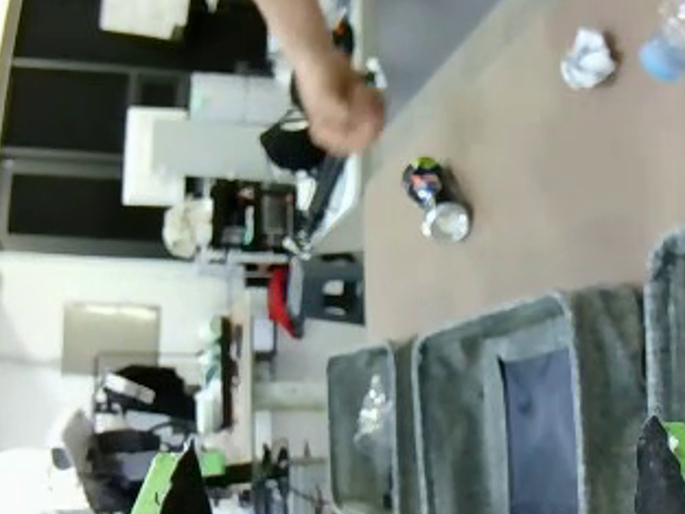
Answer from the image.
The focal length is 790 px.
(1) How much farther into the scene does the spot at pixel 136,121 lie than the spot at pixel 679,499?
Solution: about 15.0 ft
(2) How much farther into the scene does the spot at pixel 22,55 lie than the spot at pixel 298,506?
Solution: about 9.7 ft
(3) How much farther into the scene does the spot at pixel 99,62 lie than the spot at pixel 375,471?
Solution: about 14.3 ft
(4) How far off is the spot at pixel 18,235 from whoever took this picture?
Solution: about 17.3 ft
